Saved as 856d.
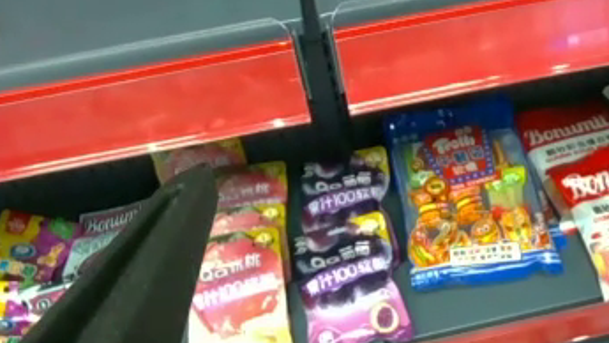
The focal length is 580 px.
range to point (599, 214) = 0.591 m
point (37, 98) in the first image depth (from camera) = 0.292 m
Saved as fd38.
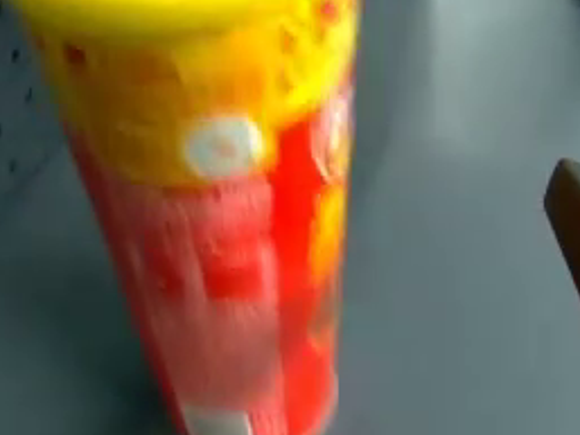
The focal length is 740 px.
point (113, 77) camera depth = 0.130 m
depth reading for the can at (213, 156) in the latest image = 0.146 m
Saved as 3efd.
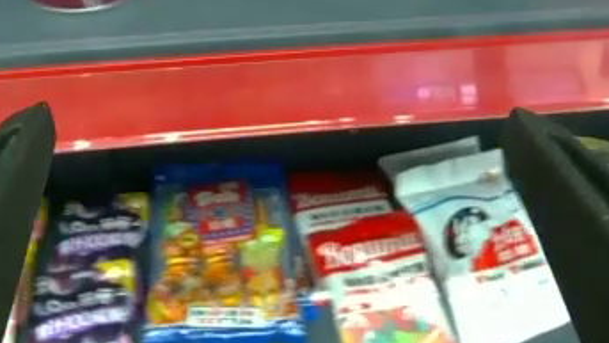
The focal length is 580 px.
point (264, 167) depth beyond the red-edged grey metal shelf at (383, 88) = 0.445 m
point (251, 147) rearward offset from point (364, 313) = 0.114 m
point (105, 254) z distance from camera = 0.644 m
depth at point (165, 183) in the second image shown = 0.153 m
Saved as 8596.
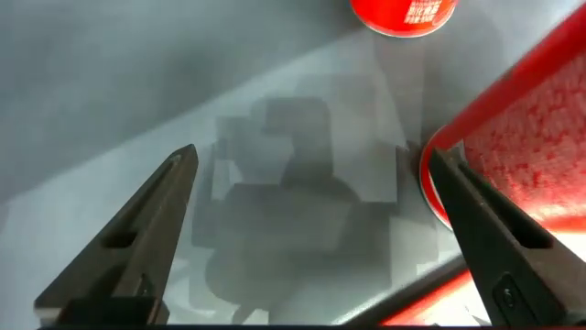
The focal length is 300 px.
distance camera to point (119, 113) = 0.182 m
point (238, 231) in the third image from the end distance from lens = 0.167 m
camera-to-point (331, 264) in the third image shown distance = 0.639 m
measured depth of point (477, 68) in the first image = 0.268 m
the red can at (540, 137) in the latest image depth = 0.088 m
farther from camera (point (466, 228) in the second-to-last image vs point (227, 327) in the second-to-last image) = point (466, 228) in the second-to-last image
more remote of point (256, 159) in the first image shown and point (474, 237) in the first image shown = point (256, 159) in the first image shown
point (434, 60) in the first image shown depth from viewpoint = 0.268 m
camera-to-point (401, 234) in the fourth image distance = 0.153 m
